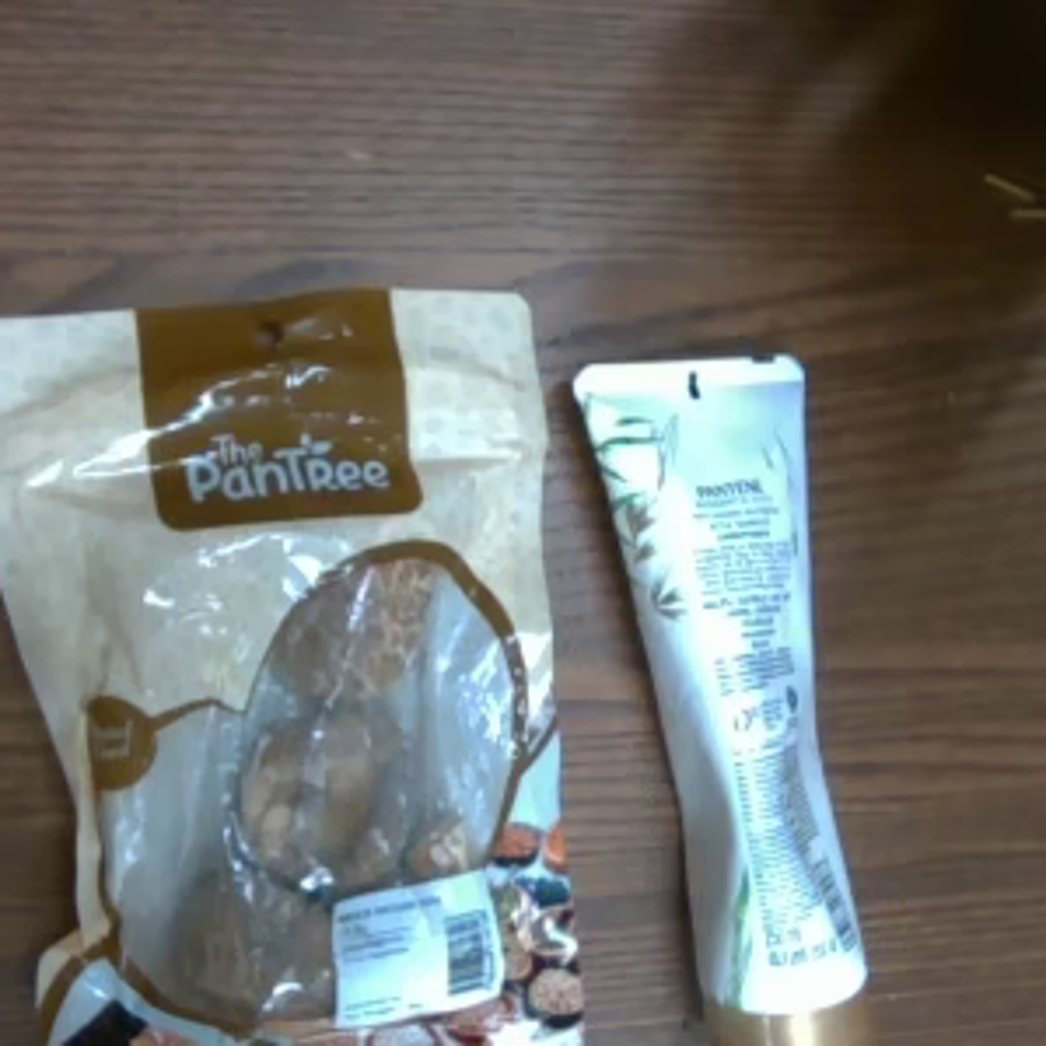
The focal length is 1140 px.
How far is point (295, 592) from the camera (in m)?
0.297
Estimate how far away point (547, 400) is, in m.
0.340
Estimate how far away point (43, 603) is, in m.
0.283
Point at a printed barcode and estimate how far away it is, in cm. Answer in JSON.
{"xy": [470, 977], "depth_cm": 32.0}
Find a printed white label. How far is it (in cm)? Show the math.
Location: (418, 932)
Edges: (336, 967), (497, 933)
Size in pixels = √((497 - 336)² + (967 - 933)²) = 165 px
Real size ≈ 4.6 cm
Distance = focal length × real size / size in pixels = 1140 × 4.6 / 165 = 31.8 cm
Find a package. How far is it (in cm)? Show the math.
Location: (260, 467)
Edges: (54, 743), (552, 702)
Size in pixels = √((552 - 54)² + (743 - 702)²) = 500 px
Real size ≈ 13.4 cm
Distance = focal length × real size / size in pixels = 1140 × 13.4 / 500 = 30.6 cm
